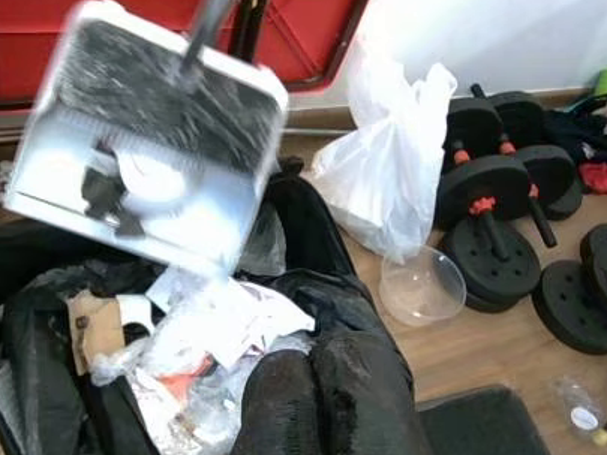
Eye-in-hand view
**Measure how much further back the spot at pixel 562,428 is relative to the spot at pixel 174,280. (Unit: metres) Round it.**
0.31 m.

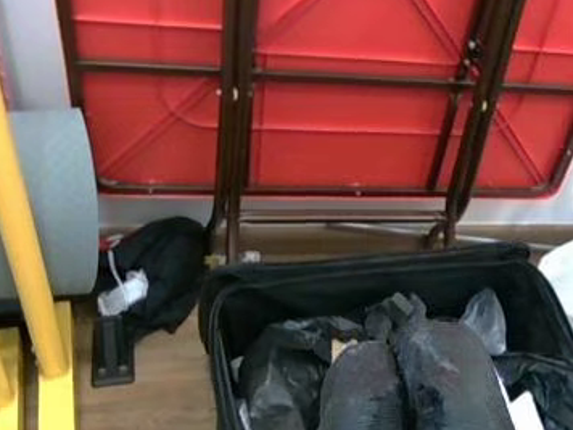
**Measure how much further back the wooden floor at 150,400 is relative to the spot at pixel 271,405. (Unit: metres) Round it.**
0.28 m.

